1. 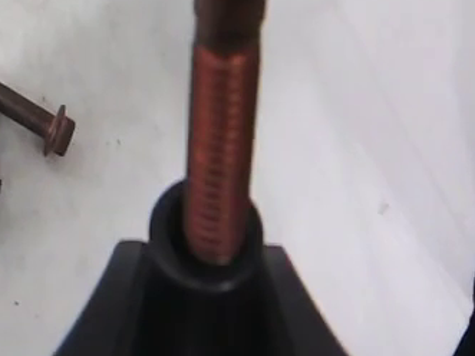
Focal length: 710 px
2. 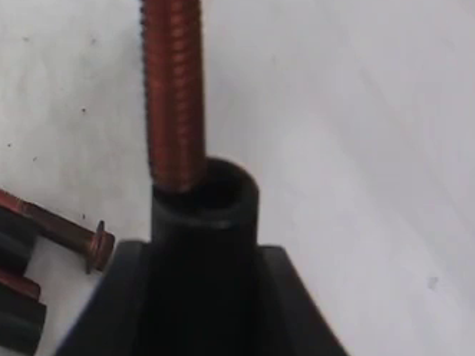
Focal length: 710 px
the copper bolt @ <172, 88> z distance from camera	9.3 cm
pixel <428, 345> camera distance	35.8 cm
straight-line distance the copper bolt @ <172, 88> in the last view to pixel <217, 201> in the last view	2.1 cm
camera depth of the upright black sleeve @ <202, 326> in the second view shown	10.5 cm
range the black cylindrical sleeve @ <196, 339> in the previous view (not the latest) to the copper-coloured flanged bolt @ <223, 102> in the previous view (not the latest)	3.3 cm
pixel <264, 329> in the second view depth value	10.2 cm
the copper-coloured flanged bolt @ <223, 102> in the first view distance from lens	8.5 cm
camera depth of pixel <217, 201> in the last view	10.6 cm
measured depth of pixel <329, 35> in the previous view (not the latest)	39.3 cm
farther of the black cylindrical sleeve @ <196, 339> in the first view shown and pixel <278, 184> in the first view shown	pixel <278, 184> in the first view shown
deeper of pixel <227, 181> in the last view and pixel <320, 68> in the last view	pixel <320, 68> in the last view
